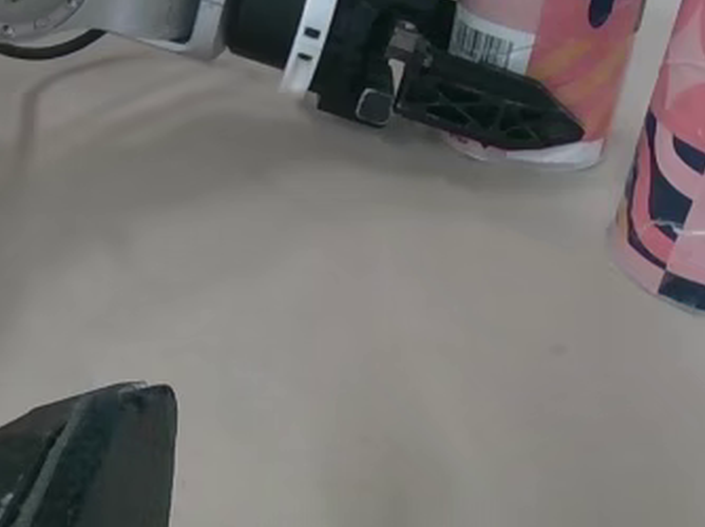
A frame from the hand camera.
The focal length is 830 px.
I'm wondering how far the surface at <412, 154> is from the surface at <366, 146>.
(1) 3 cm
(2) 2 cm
2

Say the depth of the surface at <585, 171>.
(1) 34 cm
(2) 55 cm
1

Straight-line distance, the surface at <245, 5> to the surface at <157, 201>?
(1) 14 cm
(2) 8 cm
2

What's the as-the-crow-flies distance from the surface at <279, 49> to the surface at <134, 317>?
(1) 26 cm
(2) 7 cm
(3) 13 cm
3

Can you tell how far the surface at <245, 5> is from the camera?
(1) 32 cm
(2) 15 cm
1

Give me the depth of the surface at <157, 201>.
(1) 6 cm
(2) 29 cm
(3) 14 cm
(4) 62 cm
2

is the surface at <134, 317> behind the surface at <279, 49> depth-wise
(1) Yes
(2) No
2

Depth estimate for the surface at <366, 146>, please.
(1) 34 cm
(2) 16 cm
1

